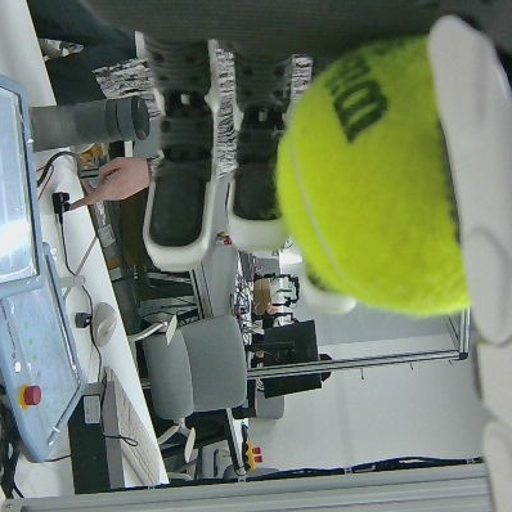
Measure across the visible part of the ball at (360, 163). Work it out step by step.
True size ≈ 4.6 cm
Opposite edges: (343, 56), (383, 308)
Apparent size = √((383 − 343)² + (308 − 56)²) = 255 px
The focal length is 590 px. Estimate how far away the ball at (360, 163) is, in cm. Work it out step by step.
Depth = focal length × true size ÷ apparent size = 590 × 4.6 ÷ 255 = 10.6 cm
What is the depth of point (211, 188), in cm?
18.6
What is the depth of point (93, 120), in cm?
106.6
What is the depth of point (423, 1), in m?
0.088
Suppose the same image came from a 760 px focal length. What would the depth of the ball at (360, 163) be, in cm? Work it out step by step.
Depth = focal length × true size ÷ apparent size = 760 × 4.6 ÷ 255 = 13.7 cm
